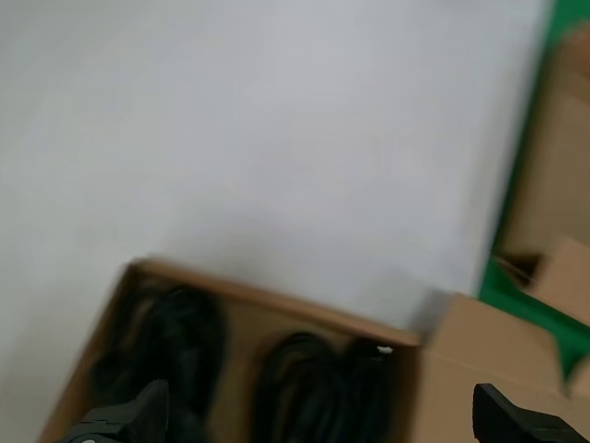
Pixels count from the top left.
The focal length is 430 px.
(1) By what amount is pixel (421, 269) deeper than pixel (540, 426)? Spell it out.
Solution: twenty-three centimetres
